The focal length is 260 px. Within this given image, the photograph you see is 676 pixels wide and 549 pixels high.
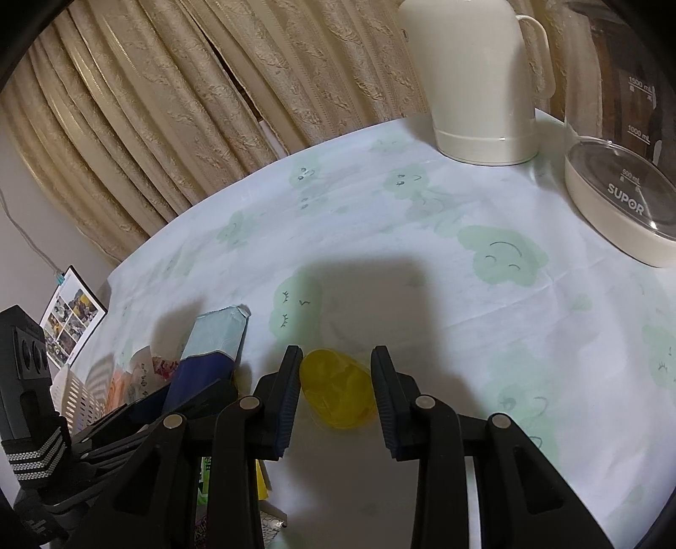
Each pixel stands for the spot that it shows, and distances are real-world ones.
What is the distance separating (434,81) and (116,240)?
1332 mm

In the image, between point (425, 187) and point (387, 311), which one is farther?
point (425, 187)

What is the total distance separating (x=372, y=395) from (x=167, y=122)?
95.0 cm

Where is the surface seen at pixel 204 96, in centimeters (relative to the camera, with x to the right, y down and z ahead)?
(-37.8, -54.8, 52.5)

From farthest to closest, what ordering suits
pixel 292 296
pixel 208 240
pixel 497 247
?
pixel 208 240 → pixel 292 296 → pixel 497 247

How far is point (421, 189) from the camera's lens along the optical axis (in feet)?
0.709

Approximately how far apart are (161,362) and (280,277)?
0.141 meters

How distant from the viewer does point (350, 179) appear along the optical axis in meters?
0.271

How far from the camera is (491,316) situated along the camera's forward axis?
0.126m

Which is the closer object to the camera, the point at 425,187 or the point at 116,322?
the point at 425,187

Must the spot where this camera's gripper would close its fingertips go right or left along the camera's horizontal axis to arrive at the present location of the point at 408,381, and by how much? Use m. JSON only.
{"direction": "right", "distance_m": 0.027}

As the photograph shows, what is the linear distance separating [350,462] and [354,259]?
139mm

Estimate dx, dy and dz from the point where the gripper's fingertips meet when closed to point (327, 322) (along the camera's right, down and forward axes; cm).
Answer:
(-0.7, -1.4, 4.0)

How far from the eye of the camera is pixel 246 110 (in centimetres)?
59.3

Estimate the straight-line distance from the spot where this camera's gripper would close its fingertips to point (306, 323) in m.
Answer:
0.053

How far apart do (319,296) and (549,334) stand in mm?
152

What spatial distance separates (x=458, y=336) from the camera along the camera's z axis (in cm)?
12.8

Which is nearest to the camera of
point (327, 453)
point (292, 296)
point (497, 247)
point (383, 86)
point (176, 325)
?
point (327, 453)

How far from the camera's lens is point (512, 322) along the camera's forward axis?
11.8 cm

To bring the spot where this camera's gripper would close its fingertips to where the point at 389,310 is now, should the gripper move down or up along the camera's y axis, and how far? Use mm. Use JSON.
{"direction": "up", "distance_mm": 22}

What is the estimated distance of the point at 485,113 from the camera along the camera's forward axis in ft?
0.540

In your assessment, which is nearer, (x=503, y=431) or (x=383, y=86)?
(x=503, y=431)

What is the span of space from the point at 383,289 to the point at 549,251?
0.119 metres

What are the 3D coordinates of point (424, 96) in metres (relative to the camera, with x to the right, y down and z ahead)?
(0.270, -0.584, 0.606)

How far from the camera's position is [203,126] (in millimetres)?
583

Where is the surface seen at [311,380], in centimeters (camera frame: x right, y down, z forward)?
(-1.2, 4.4, 11.7)

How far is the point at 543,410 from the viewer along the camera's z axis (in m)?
0.083
